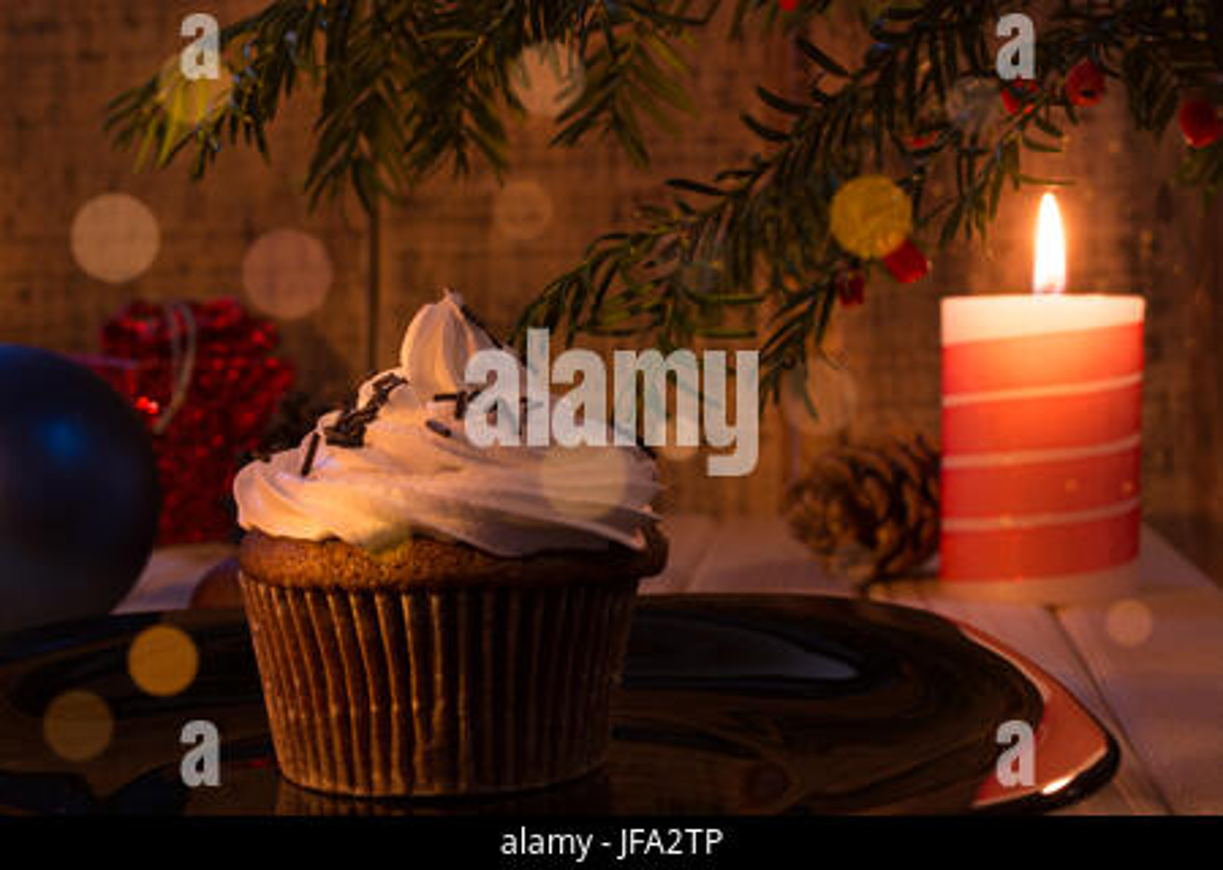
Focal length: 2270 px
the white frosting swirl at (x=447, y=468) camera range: 431 millimetres
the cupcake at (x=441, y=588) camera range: 424 millimetres
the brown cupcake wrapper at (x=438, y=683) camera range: 432 millimetres
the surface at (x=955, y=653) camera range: 443 millimetres
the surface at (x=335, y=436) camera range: 440 millimetres
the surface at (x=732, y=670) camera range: 460 millimetres
